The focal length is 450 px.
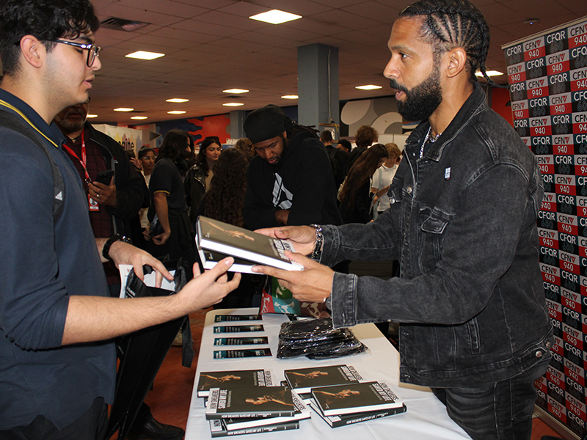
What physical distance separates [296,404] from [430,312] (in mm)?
527

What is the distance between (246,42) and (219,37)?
0.53m

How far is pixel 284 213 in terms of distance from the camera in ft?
8.88

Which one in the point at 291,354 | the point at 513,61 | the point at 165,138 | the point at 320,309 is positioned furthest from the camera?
the point at 165,138

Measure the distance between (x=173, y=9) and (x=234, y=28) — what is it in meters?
1.18

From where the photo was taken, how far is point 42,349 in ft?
3.43

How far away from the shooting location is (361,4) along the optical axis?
19.4ft

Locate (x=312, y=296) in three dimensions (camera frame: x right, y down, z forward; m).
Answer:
(0.05, 0.21, 1.23)

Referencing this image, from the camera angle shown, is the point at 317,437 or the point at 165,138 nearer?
the point at 317,437

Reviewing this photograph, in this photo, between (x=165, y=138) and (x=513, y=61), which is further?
(x=165, y=138)

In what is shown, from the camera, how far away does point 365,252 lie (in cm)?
162

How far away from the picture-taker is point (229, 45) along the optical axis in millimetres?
8051

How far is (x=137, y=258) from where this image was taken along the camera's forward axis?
1452mm

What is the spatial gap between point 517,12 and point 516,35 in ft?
4.64

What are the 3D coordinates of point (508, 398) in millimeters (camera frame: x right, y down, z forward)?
(611, 509, 1266)

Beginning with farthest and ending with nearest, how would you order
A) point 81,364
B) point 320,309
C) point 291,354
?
point 320,309
point 291,354
point 81,364

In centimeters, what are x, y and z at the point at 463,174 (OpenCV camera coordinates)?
(44, -12, 117)

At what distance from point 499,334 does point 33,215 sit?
119cm

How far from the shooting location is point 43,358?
3.47 ft

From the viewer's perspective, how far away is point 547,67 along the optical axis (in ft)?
8.58

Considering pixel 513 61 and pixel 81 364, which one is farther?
pixel 513 61

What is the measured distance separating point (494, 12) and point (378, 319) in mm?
6511

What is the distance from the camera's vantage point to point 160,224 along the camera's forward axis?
158 inches
